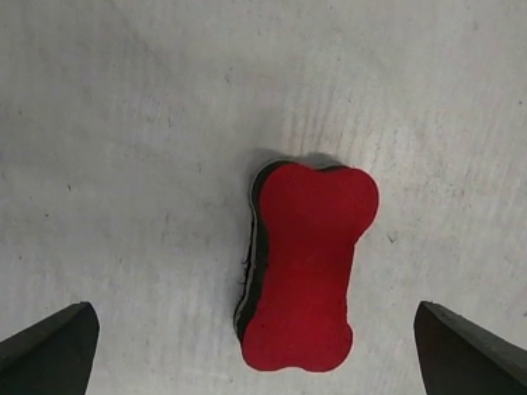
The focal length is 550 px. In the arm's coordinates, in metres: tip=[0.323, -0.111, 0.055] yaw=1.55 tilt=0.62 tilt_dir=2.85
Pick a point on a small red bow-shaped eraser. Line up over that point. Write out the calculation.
Small red bow-shaped eraser: pixel (302, 267)
Where the gripper would land: (232, 265)
Offset right in the picture ≈ 0.020 m
Offset up in the picture ≈ 0.004 m
Picture right, in the arm's axes = (cos(yaw), sin(yaw)) = (cos(1.55), sin(1.55)) = (0.021, 1.000)
Picture up, in the arm's axes = (-sin(yaw), cos(yaw)) = (-1.000, 0.021)
Move = offset right × picture right + offset up × picture up = 0.020 × (0.021, 1.000) + 0.004 × (-1.000, 0.021) = (-0.004, 0.020) m
Target = tip + move = (0.323, -0.111) + (-0.004, 0.020) = (0.319, -0.091) m
Distance to move = √((-0.004)² + 0.020²) = 0.02040 m
Lined up before the move (within 0.02 m)? 0.02040 ≥ 0.02, so no
